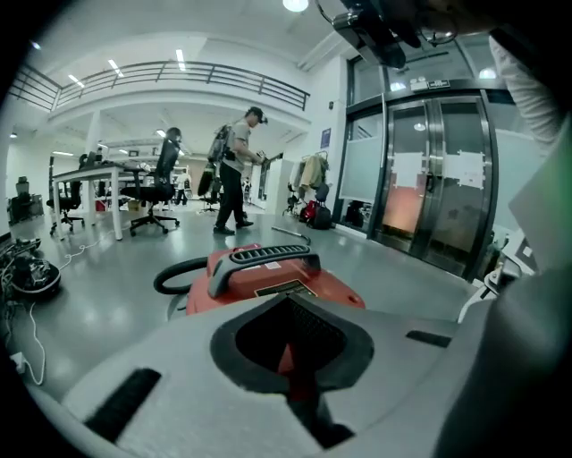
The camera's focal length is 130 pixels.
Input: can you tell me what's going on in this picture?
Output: a fisheye view of a big indoor workspace with a handled machine up close, a person walking past desks and office chairs, and glass doors off to the right.
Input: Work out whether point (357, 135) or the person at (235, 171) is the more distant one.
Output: The more distant is point (357, 135).
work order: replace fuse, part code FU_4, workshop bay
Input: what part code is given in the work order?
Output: FU_4
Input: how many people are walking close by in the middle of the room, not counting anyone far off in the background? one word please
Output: one
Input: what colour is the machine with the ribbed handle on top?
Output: red and grey
